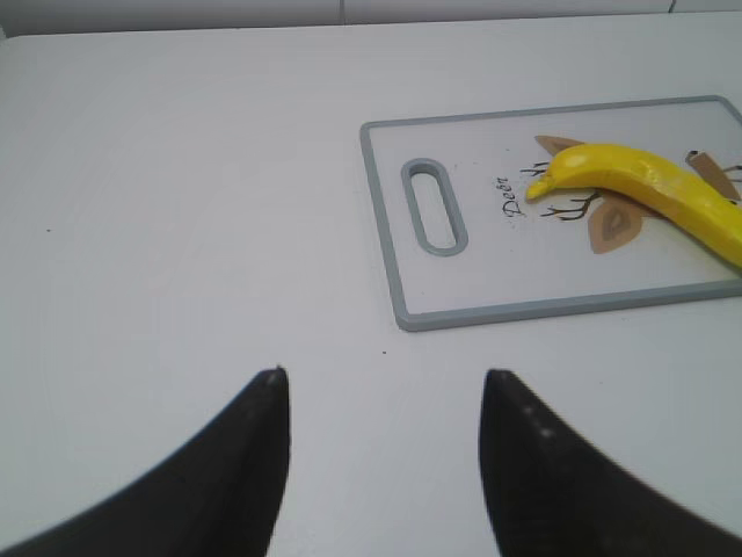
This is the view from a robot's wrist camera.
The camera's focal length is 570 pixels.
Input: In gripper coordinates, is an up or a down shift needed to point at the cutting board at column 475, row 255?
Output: down
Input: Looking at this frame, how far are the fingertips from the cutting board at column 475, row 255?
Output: 32.7cm
